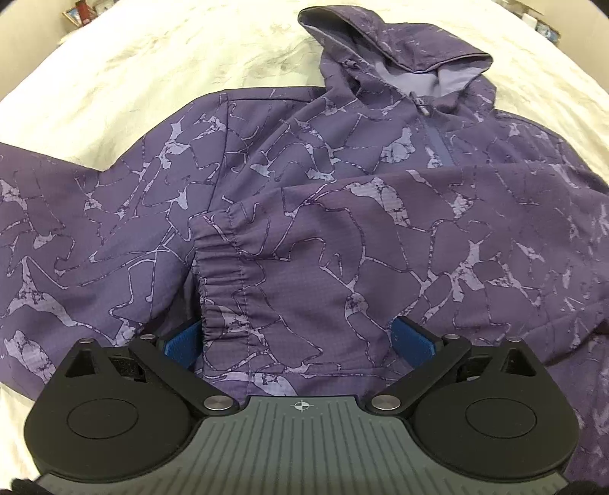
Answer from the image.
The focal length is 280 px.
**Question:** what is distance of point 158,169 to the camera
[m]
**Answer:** 0.16

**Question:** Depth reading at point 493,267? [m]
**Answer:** 0.14

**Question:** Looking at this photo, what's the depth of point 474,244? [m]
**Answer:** 0.14

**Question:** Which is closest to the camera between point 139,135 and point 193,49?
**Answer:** point 139,135

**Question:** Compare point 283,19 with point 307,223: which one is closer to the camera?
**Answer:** point 307,223

